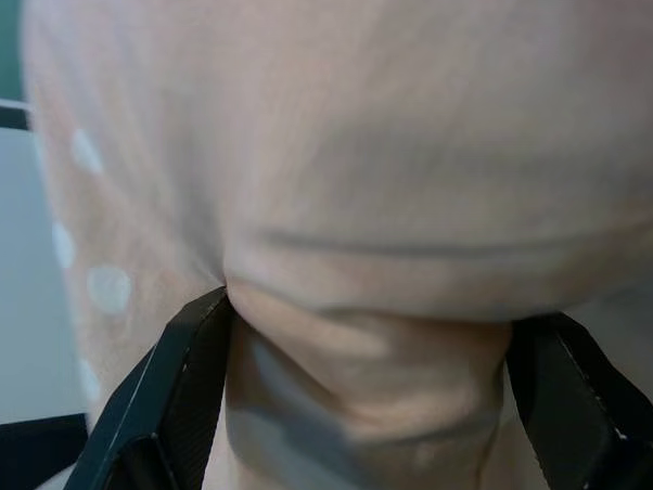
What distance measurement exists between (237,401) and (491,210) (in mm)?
69

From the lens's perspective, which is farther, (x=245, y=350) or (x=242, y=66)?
(x=245, y=350)

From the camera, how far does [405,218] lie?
0.062m

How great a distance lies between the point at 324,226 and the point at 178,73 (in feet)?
0.130

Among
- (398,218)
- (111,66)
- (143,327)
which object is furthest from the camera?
(143,327)

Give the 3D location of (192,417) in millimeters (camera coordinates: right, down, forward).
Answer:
(-24, 30, 77)

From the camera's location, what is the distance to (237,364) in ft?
0.314

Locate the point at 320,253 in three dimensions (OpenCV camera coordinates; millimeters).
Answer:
(-1, 1, 70)

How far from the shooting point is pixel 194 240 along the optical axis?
10.0 cm

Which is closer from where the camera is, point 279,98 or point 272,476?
point 279,98

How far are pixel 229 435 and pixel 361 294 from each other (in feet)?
0.180

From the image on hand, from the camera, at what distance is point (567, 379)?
2.96 inches

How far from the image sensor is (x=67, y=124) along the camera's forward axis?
11.2 cm

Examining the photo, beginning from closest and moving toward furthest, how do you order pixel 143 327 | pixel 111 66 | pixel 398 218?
pixel 398 218 < pixel 111 66 < pixel 143 327

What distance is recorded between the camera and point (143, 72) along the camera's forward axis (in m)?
0.084

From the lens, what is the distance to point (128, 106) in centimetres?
9.3

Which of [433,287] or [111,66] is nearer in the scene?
[433,287]

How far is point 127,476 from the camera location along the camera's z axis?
6.5 cm

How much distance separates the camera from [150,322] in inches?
4.56

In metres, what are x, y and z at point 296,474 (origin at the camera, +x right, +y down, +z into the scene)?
(-0.006, 0.050, 0.095)

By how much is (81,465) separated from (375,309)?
49 millimetres

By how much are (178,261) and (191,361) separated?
36 millimetres

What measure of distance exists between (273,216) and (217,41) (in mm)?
29
